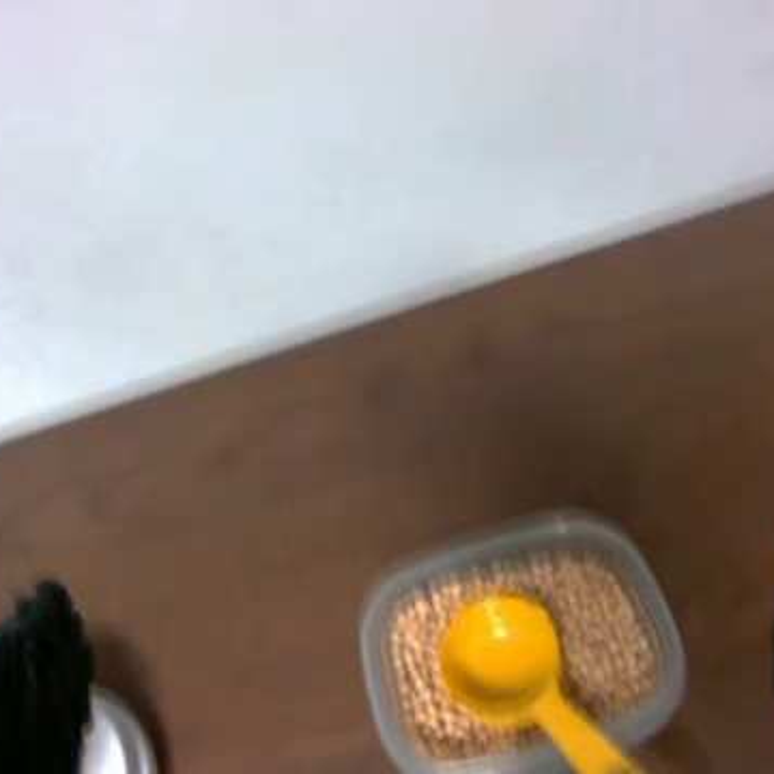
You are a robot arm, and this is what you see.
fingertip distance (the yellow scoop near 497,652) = 31.2 centimeters
